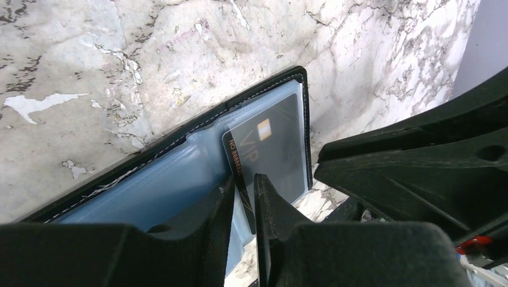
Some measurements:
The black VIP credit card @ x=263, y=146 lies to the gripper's right.
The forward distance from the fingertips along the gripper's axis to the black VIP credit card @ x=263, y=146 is 1.6 cm.
